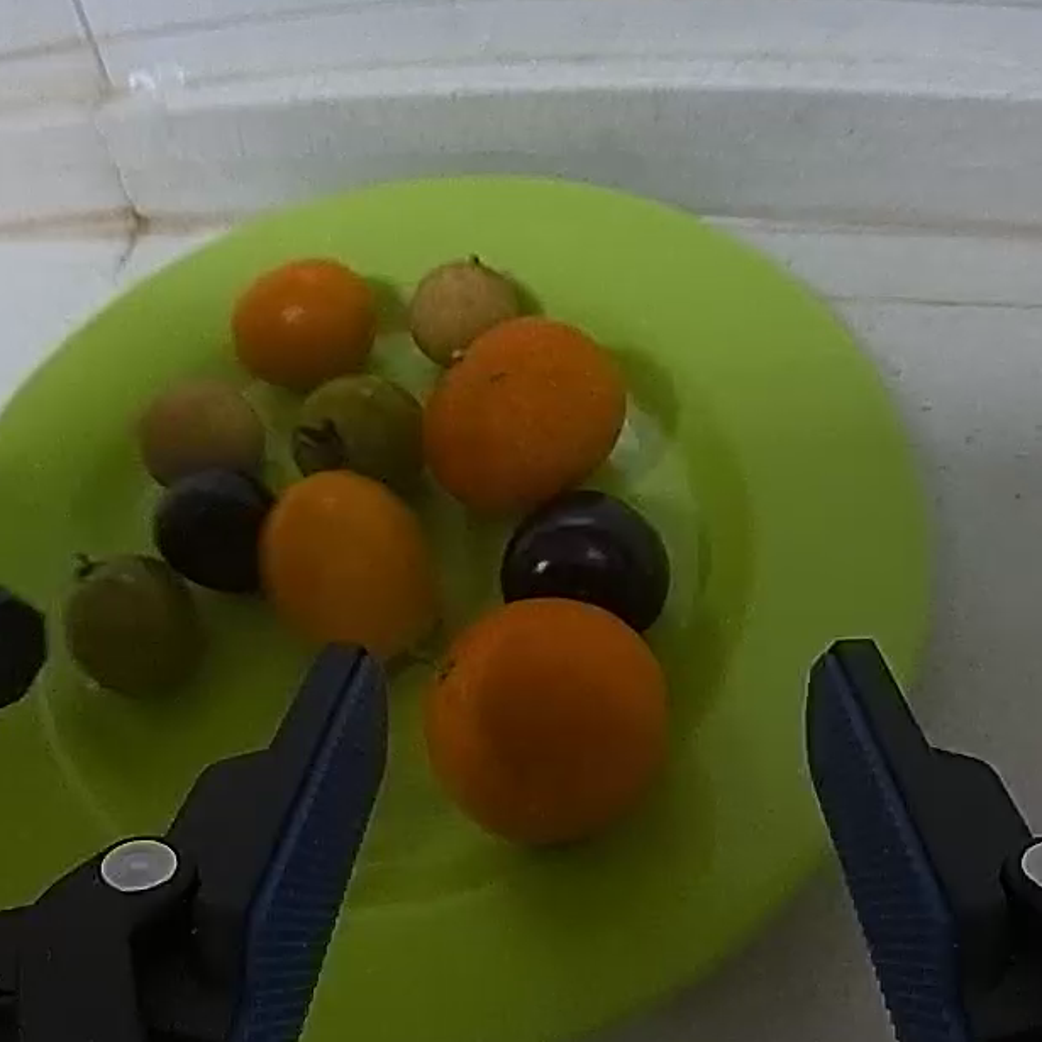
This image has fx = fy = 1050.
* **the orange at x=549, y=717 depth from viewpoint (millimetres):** 146
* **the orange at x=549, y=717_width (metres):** 0.037
